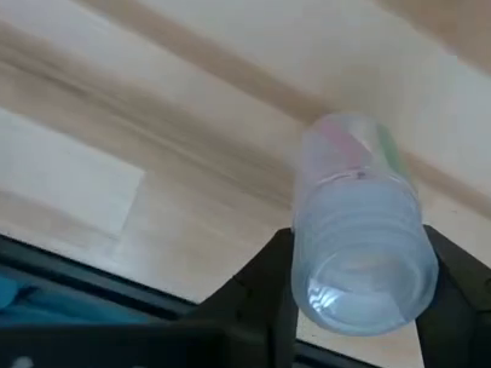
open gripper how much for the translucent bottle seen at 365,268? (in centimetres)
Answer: 2.9 centimetres
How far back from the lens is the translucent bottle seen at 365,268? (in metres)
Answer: 0.082 metres
